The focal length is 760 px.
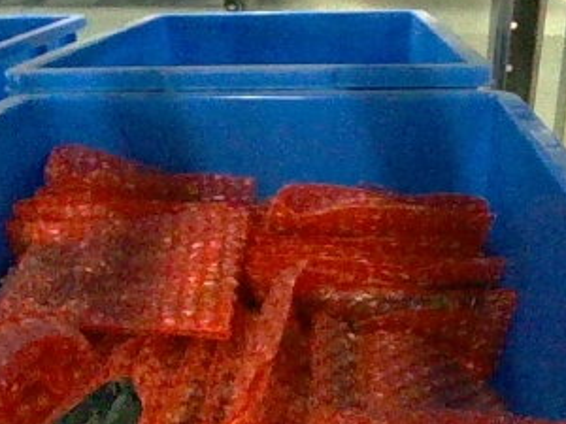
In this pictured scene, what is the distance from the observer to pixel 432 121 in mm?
519

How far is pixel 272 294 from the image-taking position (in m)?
0.395

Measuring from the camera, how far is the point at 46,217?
484 millimetres

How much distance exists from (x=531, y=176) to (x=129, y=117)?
28.1 centimetres

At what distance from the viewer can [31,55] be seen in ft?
2.675

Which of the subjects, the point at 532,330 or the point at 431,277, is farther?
the point at 431,277

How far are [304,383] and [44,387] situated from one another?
111 millimetres

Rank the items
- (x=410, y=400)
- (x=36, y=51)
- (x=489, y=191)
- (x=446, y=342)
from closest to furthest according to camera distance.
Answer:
(x=410, y=400) < (x=446, y=342) < (x=489, y=191) < (x=36, y=51)

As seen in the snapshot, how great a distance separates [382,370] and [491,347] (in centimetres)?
8.4

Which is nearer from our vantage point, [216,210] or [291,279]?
[291,279]

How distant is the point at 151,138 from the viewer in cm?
53.6

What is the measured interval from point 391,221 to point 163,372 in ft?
0.533

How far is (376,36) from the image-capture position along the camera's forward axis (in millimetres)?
968

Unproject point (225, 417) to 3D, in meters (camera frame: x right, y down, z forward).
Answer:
(-0.023, 0.085, 0.315)

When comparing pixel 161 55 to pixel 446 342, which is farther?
pixel 161 55

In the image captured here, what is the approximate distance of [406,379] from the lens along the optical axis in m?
0.369

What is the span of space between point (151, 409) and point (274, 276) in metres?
0.115

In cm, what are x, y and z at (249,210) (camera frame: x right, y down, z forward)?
(-1.9, -0.1, 47.1)

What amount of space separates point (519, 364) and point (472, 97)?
206mm

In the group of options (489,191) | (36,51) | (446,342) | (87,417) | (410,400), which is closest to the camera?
(87,417)

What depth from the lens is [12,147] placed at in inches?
19.67

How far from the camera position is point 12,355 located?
0.335 metres

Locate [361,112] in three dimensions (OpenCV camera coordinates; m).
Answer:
(0.055, -0.069, 0.521)
